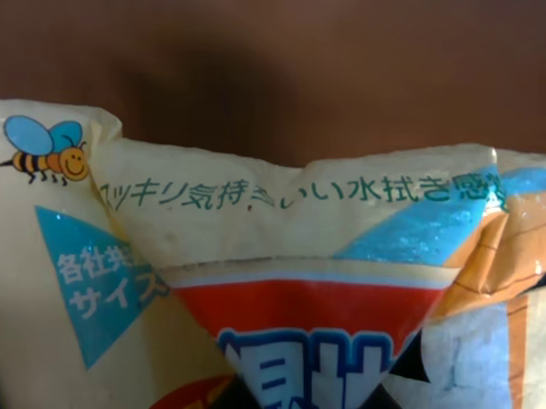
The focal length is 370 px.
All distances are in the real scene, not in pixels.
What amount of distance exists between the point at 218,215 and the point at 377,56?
36.2 cm

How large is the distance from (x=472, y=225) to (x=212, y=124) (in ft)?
0.89

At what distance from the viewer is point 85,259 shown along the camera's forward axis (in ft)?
0.32

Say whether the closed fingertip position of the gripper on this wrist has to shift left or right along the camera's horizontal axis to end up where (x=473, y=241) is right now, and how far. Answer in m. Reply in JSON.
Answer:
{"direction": "right", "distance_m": 0.038}

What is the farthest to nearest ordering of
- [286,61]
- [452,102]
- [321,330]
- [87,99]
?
[452,102] → [286,61] → [87,99] → [321,330]

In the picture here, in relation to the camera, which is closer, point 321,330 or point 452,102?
point 321,330

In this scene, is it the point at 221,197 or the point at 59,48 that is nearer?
the point at 221,197

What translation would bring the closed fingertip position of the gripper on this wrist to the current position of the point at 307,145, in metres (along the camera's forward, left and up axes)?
(0.245, -0.026, 0.088)

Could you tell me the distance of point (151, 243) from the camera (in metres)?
0.08

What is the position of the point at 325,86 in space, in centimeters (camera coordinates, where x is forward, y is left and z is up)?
(35.7, -5.2, 11.5)

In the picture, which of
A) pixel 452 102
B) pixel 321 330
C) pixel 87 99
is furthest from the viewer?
pixel 452 102

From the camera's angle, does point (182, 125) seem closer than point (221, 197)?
No

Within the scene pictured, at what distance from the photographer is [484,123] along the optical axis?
405 millimetres

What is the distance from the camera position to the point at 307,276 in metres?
0.07

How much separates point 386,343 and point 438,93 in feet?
1.29

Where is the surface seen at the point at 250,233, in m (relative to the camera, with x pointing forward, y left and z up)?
(0.076, 0.004, -0.006)

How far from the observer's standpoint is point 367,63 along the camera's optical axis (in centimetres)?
37.7

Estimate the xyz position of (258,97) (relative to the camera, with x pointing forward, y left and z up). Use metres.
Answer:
(0.336, 0.012, 0.097)

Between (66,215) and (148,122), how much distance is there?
224 mm

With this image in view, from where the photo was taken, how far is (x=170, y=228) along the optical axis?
8.0cm

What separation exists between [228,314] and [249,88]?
292mm

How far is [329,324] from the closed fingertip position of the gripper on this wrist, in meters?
0.03

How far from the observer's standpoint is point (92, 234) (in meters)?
0.10

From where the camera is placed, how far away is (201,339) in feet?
0.29

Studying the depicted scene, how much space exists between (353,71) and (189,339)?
0.34m

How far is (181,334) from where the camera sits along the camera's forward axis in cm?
9.0

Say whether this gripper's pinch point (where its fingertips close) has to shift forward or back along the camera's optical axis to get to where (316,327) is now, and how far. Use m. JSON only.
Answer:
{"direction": "back", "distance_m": 0.025}
